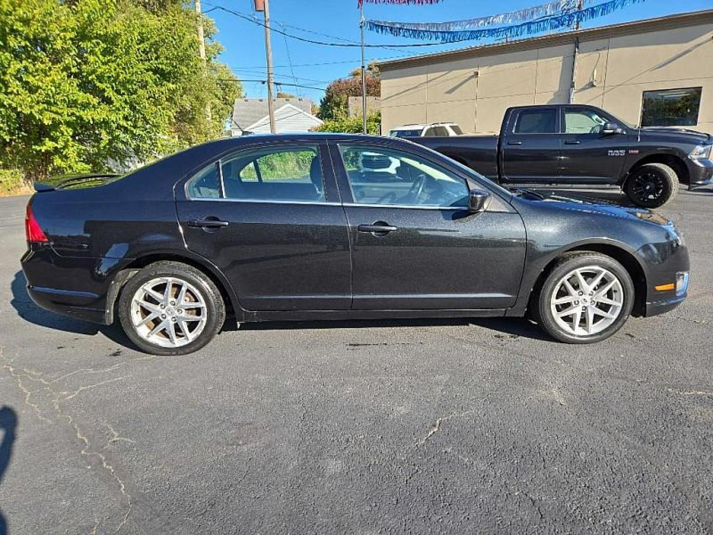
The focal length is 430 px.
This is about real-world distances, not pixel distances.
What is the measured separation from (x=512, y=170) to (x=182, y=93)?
522 inches

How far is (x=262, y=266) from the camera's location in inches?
122

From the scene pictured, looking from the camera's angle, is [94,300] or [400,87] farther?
[400,87]

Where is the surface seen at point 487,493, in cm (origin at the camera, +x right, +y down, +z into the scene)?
(59, 102, 192)

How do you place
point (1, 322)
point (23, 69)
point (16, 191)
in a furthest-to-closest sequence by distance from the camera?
point (16, 191)
point (23, 69)
point (1, 322)

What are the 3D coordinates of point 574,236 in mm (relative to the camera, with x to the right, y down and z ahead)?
(1586, -229, 3102)

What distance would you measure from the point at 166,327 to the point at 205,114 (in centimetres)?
1822

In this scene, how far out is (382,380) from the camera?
2854 mm

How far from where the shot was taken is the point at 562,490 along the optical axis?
193 centimetres

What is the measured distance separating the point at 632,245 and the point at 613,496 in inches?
75.2

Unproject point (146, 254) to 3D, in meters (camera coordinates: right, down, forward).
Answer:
(-1.51, -0.09, 3.06)

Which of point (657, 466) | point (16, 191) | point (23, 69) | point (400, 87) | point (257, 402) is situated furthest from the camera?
point (400, 87)

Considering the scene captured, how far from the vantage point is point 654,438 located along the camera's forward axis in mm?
2246

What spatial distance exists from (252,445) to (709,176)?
9.29m

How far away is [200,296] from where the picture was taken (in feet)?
10.3

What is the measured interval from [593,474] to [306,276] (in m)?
2.08

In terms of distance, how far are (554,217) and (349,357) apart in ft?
5.99

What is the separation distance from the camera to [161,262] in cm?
312

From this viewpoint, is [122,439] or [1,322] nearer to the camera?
[122,439]

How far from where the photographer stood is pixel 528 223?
10.2 ft

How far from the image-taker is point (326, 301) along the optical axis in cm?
320

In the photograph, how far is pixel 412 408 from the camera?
8.36 feet

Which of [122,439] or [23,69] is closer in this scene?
[122,439]
